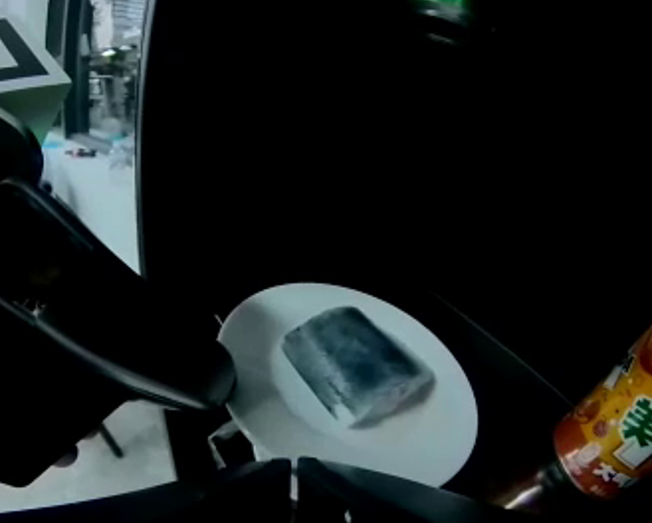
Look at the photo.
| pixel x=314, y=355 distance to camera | 5.7 inches. |
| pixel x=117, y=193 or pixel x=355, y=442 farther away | Pixel x=117, y=193. |
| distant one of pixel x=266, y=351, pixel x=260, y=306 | Pixel x=260, y=306. |
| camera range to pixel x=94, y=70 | 69.4 inches. |
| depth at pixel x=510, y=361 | 9.9 inches. |
